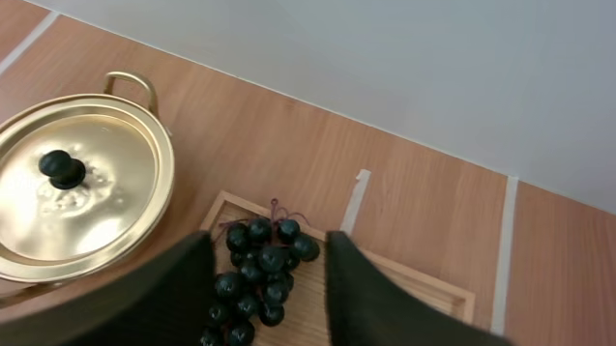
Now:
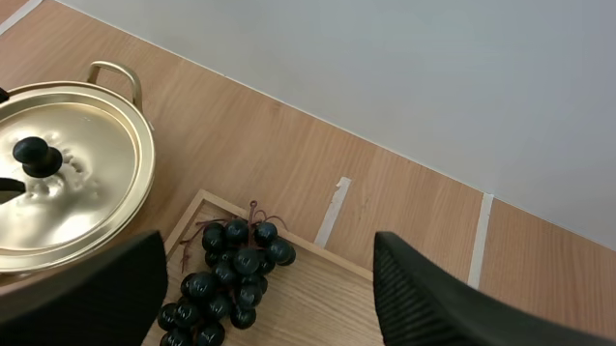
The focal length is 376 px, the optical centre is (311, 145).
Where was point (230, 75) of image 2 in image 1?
[242, 76]
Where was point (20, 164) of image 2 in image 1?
[47, 177]
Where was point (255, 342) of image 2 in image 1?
[286, 339]
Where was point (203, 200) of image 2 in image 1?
[225, 201]
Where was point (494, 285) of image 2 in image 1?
[526, 268]
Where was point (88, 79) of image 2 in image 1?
[105, 90]
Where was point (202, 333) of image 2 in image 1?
[232, 332]
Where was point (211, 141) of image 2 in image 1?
[228, 143]
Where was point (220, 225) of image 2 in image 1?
[242, 225]
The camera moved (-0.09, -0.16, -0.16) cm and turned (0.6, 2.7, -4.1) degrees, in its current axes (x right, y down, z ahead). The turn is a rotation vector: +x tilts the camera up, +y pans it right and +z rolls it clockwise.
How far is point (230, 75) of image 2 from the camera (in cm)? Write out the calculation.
Match in image 1: (242, 76)
Lens distortion: small
Corrected for the turn = (242, 76) rotated by (-0.6, -2.7, 4.1) degrees = (229, 74)
Shift in x = 229 - 230 = -1 px, too small to triangulate
Depth by eye ≈ 46.1 cm
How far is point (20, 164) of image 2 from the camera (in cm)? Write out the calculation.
Match in image 1: (47, 177)
Lens distortion: small
Corrected for the turn = (47, 177) rotated by (-0.6, -2.7, 4.1) degrees = (18, 162)
Shift in x = 18 - 20 = -2 px, too small to triangulate
Depth by eye ≈ 29.6 cm
